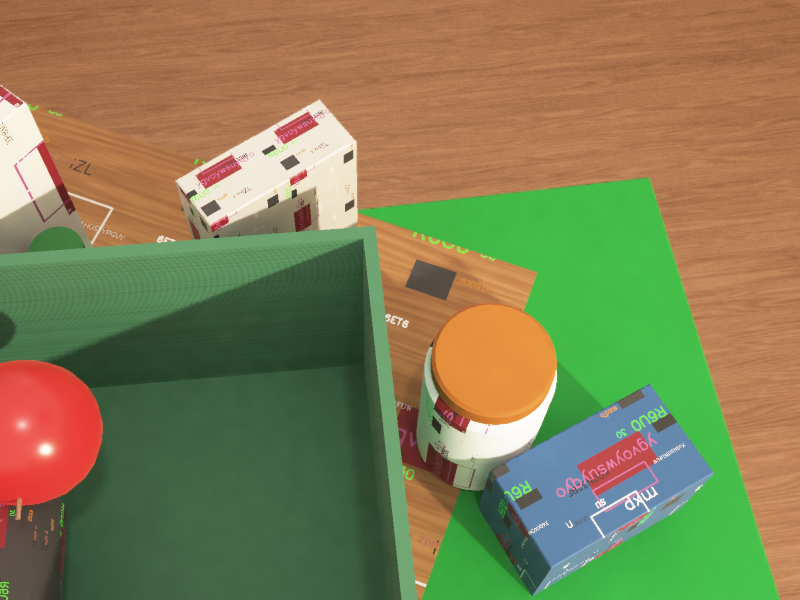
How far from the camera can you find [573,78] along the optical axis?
200.9cm

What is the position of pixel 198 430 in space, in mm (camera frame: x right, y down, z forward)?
(-131, 85, 677)

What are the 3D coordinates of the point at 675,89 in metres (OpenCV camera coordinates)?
(0.531, -0.406, 2.003)

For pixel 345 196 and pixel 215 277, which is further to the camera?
pixel 345 196

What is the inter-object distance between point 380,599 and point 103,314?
0.24 m

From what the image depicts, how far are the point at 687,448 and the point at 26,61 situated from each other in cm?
172.9

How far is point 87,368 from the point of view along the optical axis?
66.1cm

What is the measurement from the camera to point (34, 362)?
0.53m

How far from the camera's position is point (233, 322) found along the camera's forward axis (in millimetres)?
626

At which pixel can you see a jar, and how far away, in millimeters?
(483, 392), 559 millimeters

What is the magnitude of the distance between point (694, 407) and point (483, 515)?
164 millimetres

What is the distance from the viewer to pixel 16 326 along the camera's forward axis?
23.64 inches

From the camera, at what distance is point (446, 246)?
0.75 meters

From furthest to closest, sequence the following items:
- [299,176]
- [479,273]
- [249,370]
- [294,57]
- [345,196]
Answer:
[294,57]
[479,273]
[249,370]
[345,196]
[299,176]

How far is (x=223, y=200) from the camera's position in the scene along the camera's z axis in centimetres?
55.9

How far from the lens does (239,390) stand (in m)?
0.69

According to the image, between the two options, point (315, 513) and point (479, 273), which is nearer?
point (315, 513)

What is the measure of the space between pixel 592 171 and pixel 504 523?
1.37m
